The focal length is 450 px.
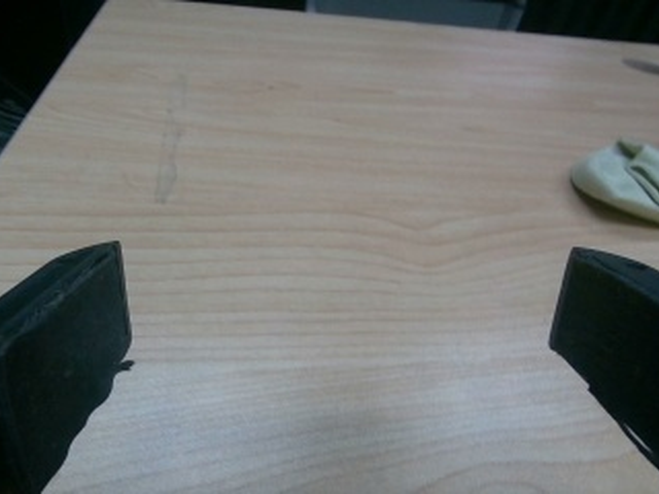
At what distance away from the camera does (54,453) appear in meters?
0.063

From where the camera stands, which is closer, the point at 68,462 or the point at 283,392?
the point at 68,462

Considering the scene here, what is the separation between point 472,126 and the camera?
1.045 feet

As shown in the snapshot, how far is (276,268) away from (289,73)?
217 mm

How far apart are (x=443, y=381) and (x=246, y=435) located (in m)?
0.069

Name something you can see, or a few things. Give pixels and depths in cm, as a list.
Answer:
- cloth (655,186): 26.6 cm

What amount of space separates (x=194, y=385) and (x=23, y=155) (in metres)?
0.162

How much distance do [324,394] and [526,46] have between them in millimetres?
489

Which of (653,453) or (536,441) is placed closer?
(653,453)

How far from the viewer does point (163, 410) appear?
0.431 feet

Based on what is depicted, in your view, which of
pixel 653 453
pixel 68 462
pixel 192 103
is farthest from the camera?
pixel 192 103

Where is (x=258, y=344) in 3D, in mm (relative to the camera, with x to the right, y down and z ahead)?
(-25, 34, 155)

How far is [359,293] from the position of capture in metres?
0.181

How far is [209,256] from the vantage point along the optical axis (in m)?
0.183

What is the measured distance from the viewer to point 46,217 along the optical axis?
0.184m

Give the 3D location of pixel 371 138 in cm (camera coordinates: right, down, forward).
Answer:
(2.6, -6.8, 28.2)

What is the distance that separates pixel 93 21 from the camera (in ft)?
1.243

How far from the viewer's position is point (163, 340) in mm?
149
